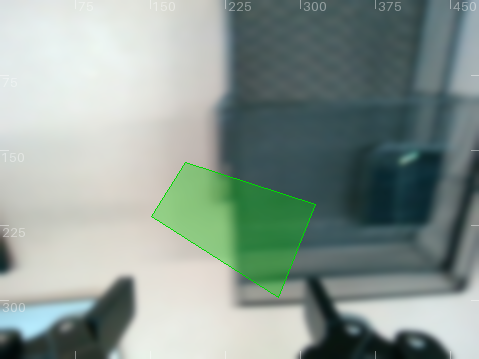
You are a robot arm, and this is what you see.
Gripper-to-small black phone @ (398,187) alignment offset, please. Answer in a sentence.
That's 6.3 inches to the right and 1.6 inches up.

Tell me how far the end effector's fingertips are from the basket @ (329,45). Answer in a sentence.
The fingertips are 12.6 inches from the basket @ (329,45).

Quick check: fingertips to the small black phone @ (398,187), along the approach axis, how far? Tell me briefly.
About 4.4 inches along the axis.

